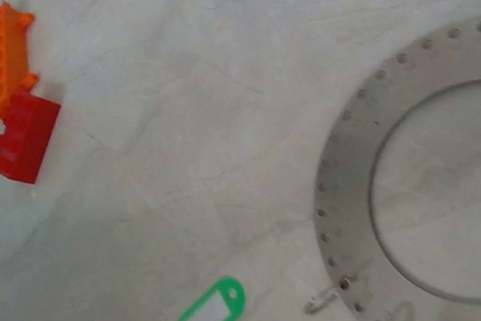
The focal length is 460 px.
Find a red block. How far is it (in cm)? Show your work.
Pixel: (31, 116)
Opposite edges: (10, 177), (37, 97)
Apparent span = √((37 - 10)² + (177 - 97)²) = 84 px
Physical span ≈ 6.2 cm
Distance = focal length × physical span / apparent span = 460 × 6.2 / 84 = 34.0 cm
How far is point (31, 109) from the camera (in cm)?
33.2
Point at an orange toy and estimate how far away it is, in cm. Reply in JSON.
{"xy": [7, 75], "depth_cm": 36.4}
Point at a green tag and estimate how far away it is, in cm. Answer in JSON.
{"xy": [219, 307], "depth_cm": 23.4}
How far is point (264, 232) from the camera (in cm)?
22.8
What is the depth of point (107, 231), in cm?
29.2
